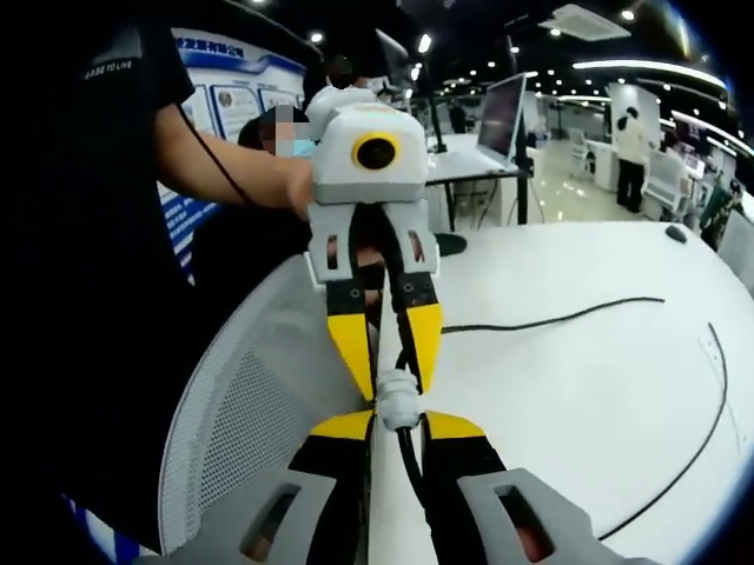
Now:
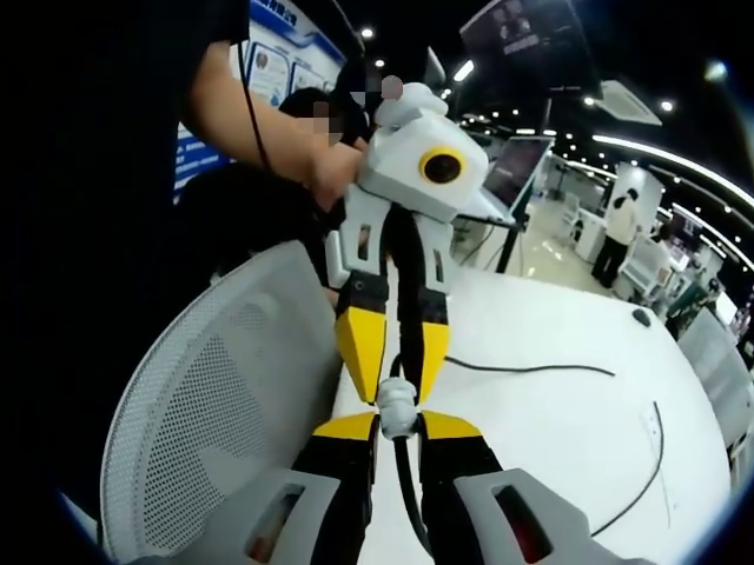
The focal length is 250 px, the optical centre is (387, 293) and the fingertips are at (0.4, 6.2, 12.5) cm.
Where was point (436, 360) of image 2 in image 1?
[431, 343]
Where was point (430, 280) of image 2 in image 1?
[409, 264]
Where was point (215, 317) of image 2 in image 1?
[237, 346]
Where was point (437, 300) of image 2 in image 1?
[420, 282]
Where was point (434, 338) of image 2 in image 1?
[422, 321]
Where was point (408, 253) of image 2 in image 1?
[386, 244]
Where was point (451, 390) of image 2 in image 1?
[490, 356]
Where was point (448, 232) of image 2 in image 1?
[421, 209]
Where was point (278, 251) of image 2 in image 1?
[282, 270]
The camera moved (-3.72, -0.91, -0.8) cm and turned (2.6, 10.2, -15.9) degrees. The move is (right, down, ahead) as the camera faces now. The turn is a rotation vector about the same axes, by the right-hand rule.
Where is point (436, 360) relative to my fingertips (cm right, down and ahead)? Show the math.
Match in image 1: (431, 343)
Lens distortion: small
Without the rotation = (431, 343) rotated by (-2.6, -10.2, 15.9) degrees = (370, 358)
Shift in x = 370 - 436 = -66 px
Pixels from centre = 370 - 387 = -17 px
Depth = (focal length * move right - pixels from centre * move ahead) / shift = (250 * (-3.72) - (-17) * (-0.8)) / (-66) = (-930 - 13.6) / (-66) = -943.6 / (-66) = 14.3 cm
Right of the camera ≈ 2.9 cm
Down from the camera ≈ 4.0 cm
From the fingertips = (right, down, depth) - fingertips = (2.9, 4.0, 14.3) - (0.4, 6.2, 12.5) = (2.5, -2.2, 1.8) cm
If I closed now, would that point be between the fingertips? no
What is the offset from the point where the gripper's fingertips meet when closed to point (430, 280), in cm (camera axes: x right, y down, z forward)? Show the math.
Match in image 1: (409, 264)
Lens distortion: small
Without the rotation = (409, 264) rotated by (-2.6, -10.2, 15.9) degrees = (370, 276)
Shift in x = 370 - 430 = -60 px
Pixels from centre = 370 - 387 = -17 px
Depth = (focal length * move right - pixels from centre * move ahead) / shift = (250 * (-3.72) - (-17) * (-0.8)) / (-60) = (-930 - 13.6) / (-60) = -943.6 / (-60) = 15.7 cm
Right of the camera = (x - centre x) * depth / focal length = (430 - 387) * 15.7 / 250 = 2.7 cm
Down from the camera = (y - centre y) * depth / focal length = (280 - 293) * 15.7 / 250 = -0.8 cm
From the fingertips = (right, down, depth) - fingertips = (2.7, -0.8, 15.7) - (0.4, 6.2, 12.5) = (2.3, -7.0, 3.2) cm
If I closed now, would that point be between the fingertips? no
